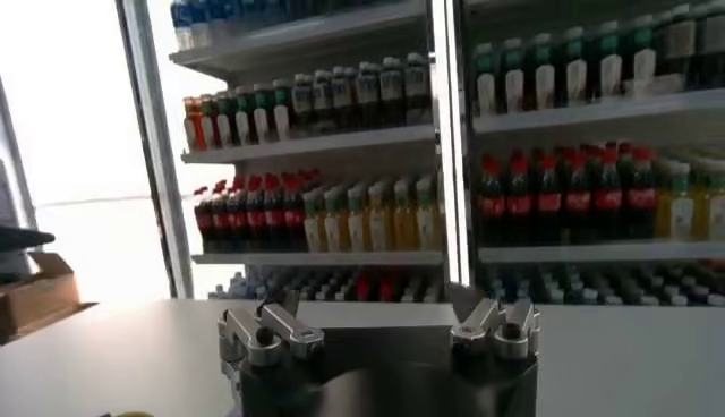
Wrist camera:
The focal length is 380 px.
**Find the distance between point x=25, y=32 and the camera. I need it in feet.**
5.4

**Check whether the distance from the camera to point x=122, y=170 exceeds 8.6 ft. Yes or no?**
no

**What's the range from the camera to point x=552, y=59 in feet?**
1.9

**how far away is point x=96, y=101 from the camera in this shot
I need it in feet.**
5.5

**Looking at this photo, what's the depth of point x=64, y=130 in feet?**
5.6

